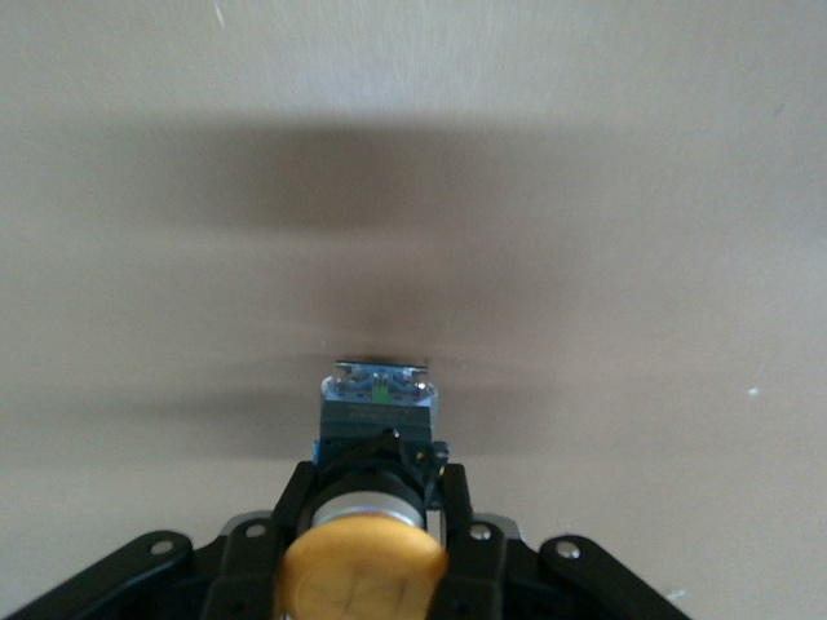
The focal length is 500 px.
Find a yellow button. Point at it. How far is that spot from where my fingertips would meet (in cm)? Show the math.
Where the fingertips would meet: pixel (383, 494), depth ≈ 16.4 cm
Yellow button: pixel (359, 567), depth ≈ 10.3 cm
Ahead = object depth − fingertip depth = 10.3 − 16.4 = -6.1 cm
Right of the fingertips ≈ -0.1 cm
Down from the fingertips ≈ -0.7 cm
Straight-line distance = √(ahead² + right² + down²) = √((-6.1)² + (-0.1)² + (-0.7)²) = 6.1 cm
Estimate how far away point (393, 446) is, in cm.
13.3
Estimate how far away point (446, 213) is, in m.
0.165
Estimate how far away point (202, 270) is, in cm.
16.6
